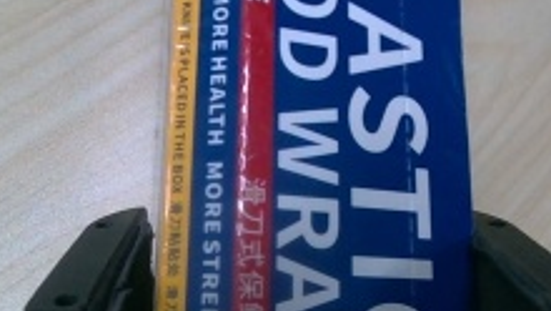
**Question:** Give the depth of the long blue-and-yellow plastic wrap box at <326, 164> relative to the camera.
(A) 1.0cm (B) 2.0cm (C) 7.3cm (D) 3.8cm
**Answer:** (C)

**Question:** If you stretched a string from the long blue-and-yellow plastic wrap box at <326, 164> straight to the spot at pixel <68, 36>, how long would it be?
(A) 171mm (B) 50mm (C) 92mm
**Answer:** (C)

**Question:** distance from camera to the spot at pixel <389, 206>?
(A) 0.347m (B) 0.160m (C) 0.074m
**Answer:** (C)

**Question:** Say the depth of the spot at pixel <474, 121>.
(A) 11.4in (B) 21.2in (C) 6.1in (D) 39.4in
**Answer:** (C)

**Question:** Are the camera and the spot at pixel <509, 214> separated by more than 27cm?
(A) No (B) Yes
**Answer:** (A)

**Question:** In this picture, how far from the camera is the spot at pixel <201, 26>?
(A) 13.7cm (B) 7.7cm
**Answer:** (B)

